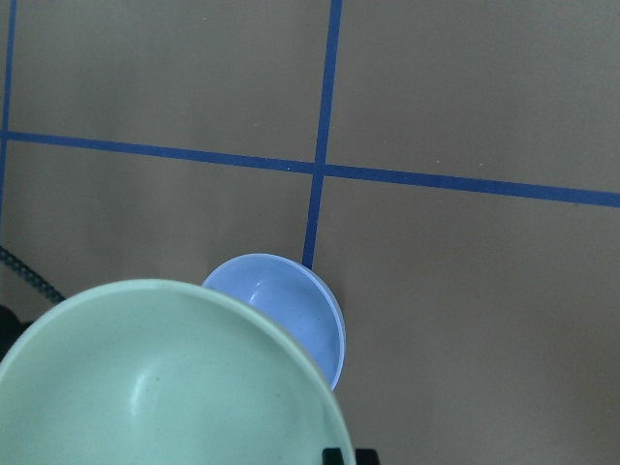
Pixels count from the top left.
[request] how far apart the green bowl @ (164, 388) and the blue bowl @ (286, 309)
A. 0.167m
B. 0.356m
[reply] A.
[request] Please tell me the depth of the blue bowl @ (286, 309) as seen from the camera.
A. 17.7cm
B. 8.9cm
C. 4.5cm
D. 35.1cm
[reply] D.
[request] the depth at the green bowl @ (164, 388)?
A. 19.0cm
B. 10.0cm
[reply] A.
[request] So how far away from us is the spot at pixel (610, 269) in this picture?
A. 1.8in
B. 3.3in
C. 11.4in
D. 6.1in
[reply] C.
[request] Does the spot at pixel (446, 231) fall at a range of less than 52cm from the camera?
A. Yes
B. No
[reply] A.
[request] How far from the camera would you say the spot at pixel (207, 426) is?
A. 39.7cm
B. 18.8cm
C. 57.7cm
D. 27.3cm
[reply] B.
